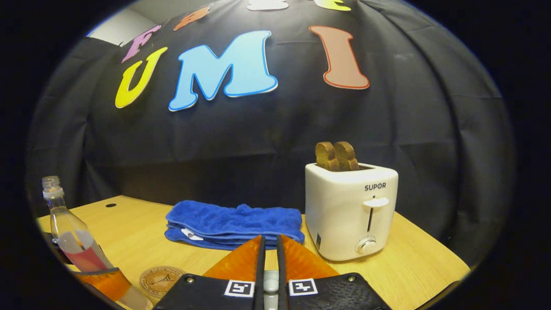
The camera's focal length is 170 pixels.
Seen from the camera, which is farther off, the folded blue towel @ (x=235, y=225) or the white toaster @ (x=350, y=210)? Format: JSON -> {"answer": "folded blue towel"}
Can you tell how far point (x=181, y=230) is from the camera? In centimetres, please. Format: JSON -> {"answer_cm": 27.5}
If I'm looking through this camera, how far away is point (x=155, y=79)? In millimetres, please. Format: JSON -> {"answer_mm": 439}
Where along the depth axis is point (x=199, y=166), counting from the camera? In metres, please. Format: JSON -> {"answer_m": 0.435}
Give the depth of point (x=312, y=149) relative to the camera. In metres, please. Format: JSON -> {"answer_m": 0.420}
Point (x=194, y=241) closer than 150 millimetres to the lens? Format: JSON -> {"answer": false}
